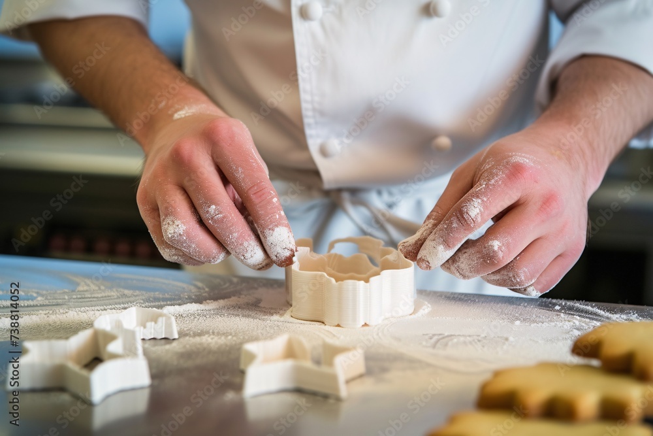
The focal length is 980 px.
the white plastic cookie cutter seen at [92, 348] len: 4.1 inches
